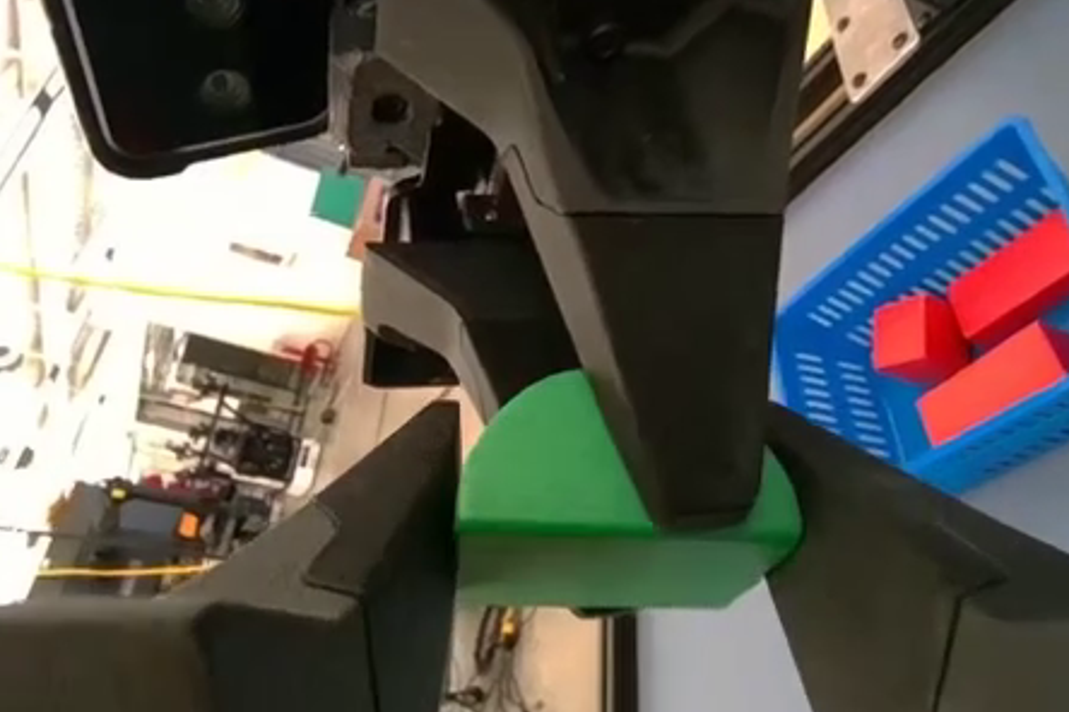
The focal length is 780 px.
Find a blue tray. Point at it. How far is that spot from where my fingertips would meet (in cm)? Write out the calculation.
Where the fingertips would meet: at (615, 444), depth: about 11.0 cm
Blue tray: at (1000, 188), depth: about 31.9 cm
Ahead = object depth - fingertip depth = 31.9 - 11.0 = 20.9 cm
Right of the fingertips: about 17.9 cm
Down from the fingertips: about -6.8 cm
Distance = sqrt(ahead^2 + right^2 + down^2) = sqrt(20.9^2 + 17.9^2 + (-6.8)^2) = 28.3 cm
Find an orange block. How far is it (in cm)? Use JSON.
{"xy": [1043, 352], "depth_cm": 28.4}
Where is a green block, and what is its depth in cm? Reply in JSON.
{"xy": [562, 542], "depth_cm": 8.7}
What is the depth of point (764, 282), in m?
0.10
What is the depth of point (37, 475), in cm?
394.5
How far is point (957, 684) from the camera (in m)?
0.06
